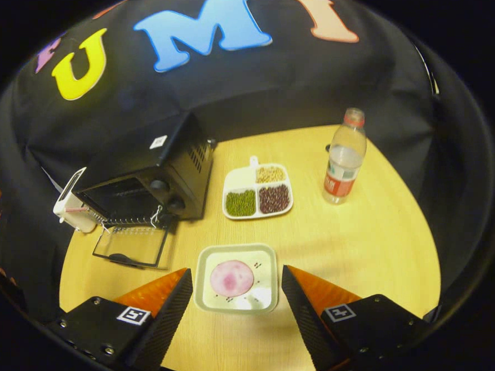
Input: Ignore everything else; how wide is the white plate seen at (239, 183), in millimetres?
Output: Around 155 millimetres across.
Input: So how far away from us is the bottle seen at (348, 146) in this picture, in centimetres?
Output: Approximately 21.7 centimetres.
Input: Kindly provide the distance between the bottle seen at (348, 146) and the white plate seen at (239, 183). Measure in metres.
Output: About 0.265 metres.
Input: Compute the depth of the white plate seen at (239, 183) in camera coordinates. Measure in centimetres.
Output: About 42.6 centimetres from the camera.
